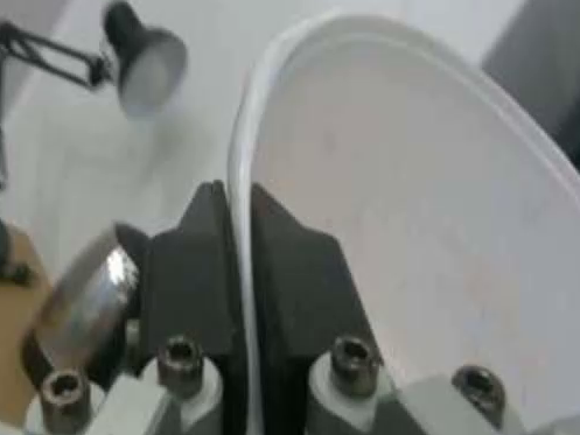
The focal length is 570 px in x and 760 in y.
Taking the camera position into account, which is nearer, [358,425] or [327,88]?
[358,425]

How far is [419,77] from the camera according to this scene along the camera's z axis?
207 mm

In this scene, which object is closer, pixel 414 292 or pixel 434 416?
pixel 434 416

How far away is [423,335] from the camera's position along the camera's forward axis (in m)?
0.225

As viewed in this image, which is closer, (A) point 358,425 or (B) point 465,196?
(A) point 358,425

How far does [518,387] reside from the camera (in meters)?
0.232

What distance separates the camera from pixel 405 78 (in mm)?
205

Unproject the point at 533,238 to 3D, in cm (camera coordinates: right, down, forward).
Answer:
(8.7, 0.6, 22.6)

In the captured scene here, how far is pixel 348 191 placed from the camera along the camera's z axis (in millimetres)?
204

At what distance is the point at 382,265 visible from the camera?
215 millimetres

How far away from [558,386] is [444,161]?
0.077 metres

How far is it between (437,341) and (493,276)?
27 mm

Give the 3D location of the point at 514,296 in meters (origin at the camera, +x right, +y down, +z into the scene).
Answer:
(0.081, 0.022, 0.228)

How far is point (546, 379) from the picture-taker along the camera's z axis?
0.753 ft

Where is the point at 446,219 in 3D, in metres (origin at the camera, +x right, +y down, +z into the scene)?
(0.056, 0.001, 0.222)

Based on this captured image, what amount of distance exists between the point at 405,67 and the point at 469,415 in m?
0.141

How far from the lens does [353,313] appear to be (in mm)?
99

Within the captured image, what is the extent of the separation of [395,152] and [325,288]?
0.373ft

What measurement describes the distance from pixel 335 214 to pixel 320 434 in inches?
4.76

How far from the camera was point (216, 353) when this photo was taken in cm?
8.8
